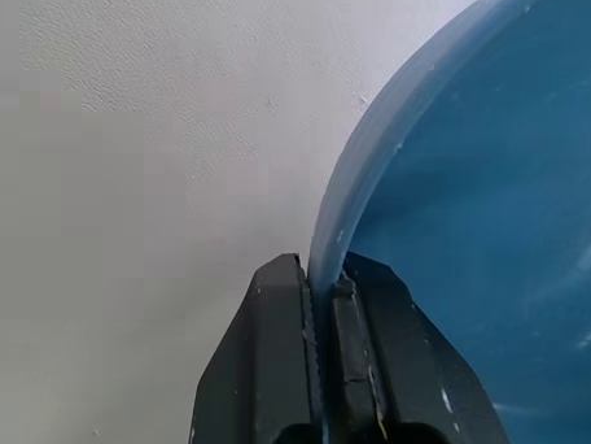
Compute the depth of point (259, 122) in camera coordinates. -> about 15.0 centimeters
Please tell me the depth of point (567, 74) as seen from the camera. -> about 11.3 centimeters
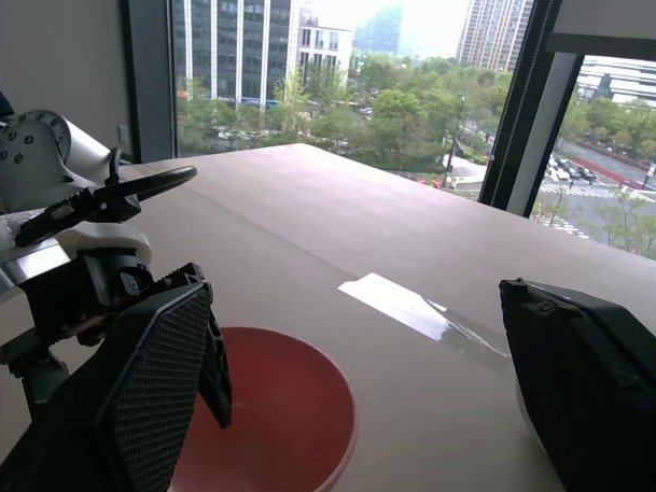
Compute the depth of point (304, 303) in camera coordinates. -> about 40.3 centimeters
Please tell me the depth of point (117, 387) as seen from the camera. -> about 6.0 centimeters
